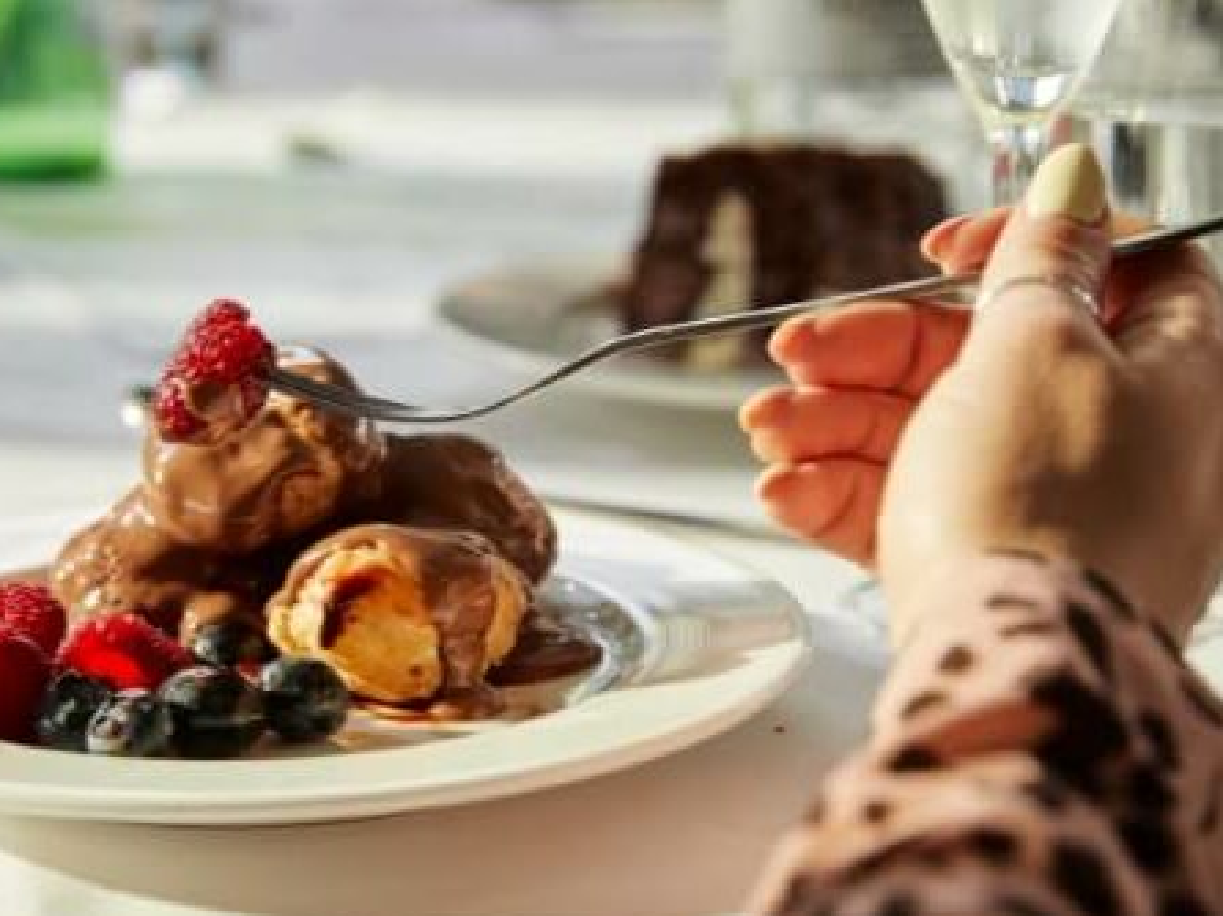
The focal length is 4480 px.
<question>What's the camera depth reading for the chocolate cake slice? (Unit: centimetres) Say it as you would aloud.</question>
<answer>One hundred forty-two centimetres.</answer>
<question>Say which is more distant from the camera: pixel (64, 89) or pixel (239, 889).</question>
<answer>Pixel (64, 89).</answer>
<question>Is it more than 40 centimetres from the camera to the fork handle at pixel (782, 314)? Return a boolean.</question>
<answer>True</answer>
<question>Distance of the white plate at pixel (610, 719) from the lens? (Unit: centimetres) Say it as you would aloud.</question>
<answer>Ninety-one centimetres.</answer>
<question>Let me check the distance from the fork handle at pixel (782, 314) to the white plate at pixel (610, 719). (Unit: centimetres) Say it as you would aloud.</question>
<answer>Eleven centimetres.</answer>
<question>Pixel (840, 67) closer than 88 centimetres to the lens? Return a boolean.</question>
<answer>False</answer>
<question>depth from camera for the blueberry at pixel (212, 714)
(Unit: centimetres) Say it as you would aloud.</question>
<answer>Ninety-two centimetres.</answer>
